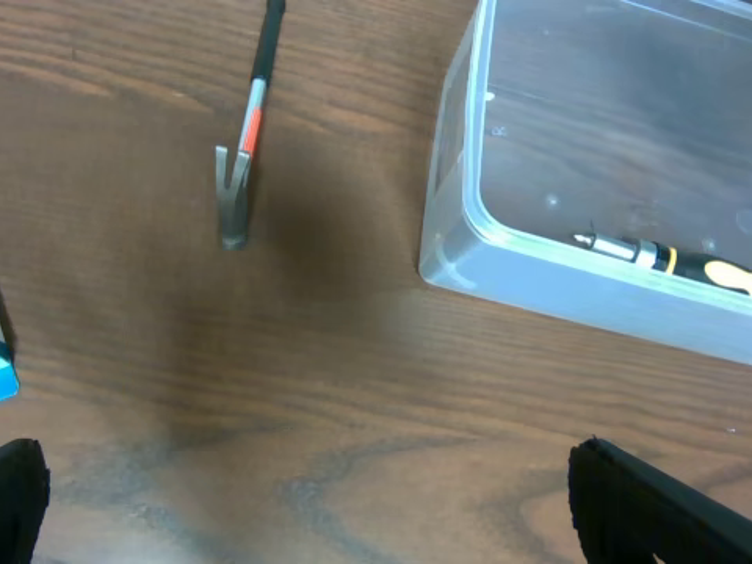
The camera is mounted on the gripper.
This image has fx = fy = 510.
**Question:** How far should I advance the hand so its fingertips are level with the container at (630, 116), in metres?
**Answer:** 0.318 metres

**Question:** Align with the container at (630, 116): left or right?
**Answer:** right

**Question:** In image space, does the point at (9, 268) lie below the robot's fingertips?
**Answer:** no

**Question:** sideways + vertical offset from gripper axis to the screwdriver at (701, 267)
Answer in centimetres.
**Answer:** right: 23.2 centimetres and down: 5.6 centimetres

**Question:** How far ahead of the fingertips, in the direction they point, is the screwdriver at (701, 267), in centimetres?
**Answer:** 21.4 centimetres

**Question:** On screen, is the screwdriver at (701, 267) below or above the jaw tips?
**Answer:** above

